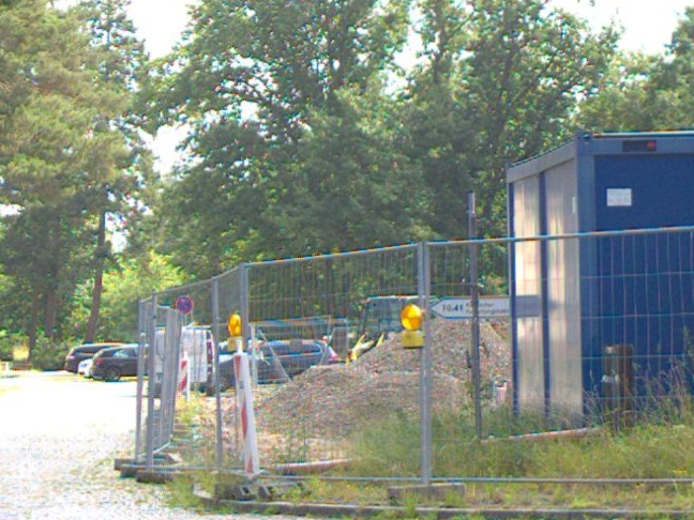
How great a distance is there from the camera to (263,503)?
30.7 meters

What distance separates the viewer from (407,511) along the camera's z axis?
2811cm

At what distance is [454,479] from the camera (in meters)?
28.4

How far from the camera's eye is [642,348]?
31.5 meters

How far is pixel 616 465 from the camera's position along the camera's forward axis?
29077 millimetres

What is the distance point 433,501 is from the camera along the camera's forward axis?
28.0m

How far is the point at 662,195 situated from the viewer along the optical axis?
106 ft

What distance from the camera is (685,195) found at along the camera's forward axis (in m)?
32.2

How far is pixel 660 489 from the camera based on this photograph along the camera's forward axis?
28502 millimetres
